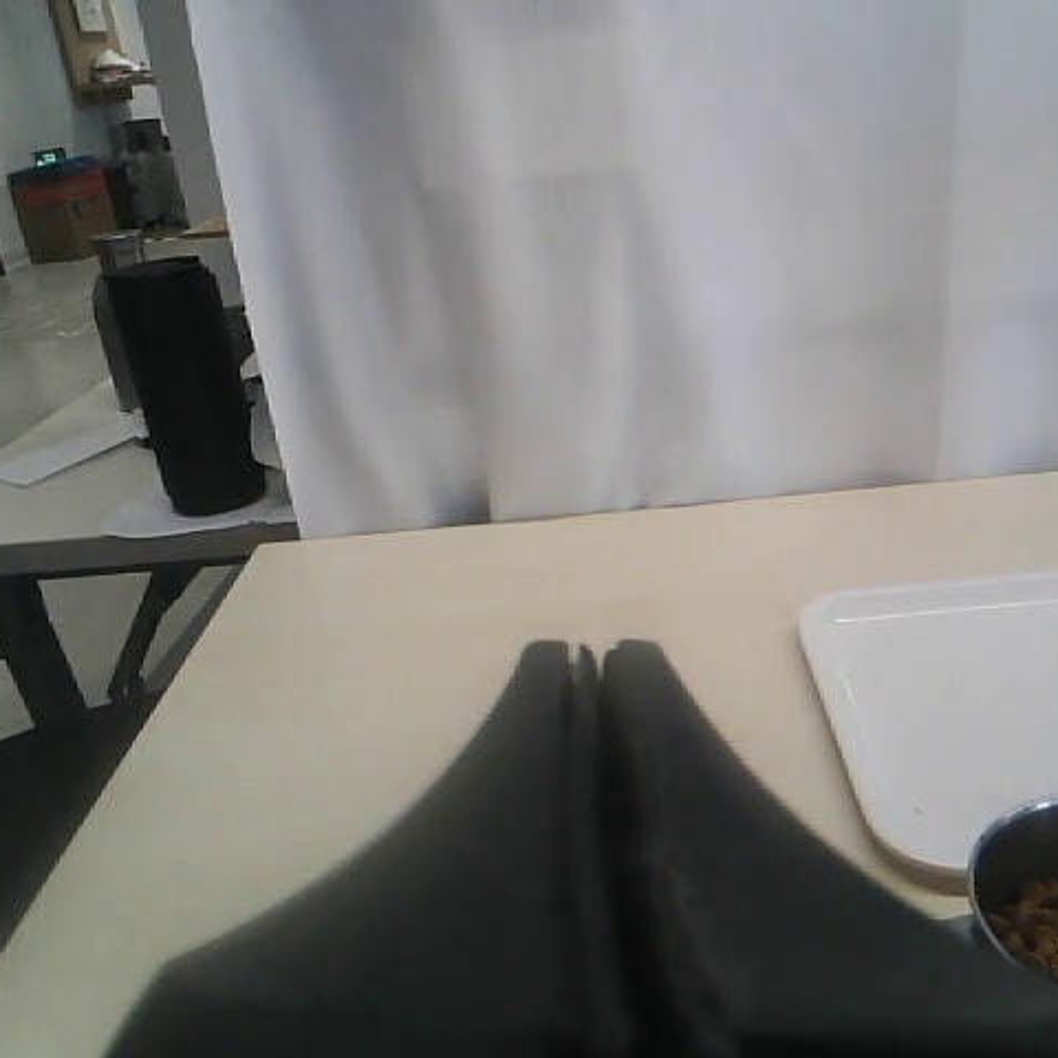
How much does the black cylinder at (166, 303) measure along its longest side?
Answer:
20.0 cm
